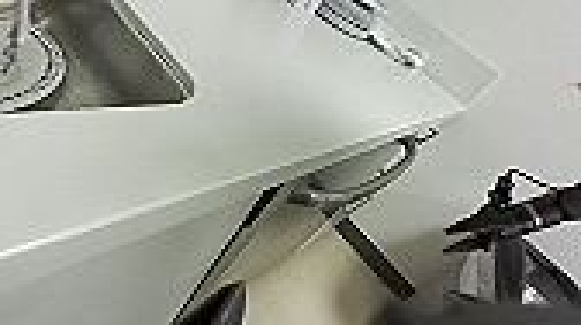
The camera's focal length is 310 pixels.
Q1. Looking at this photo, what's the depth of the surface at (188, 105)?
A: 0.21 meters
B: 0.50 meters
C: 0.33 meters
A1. C

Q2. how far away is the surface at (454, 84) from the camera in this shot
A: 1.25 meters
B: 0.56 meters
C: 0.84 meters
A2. A

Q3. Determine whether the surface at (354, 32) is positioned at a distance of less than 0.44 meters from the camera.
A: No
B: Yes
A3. A

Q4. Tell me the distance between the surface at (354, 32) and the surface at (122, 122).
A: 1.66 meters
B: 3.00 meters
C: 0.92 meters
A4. C

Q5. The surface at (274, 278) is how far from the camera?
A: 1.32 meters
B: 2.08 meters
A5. A

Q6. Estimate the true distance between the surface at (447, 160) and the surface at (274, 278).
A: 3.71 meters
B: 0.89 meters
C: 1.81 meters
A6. B

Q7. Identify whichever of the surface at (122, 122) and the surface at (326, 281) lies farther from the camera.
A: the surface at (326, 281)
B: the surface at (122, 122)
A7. A

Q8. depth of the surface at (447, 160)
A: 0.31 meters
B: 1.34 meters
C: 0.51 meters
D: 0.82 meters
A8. B

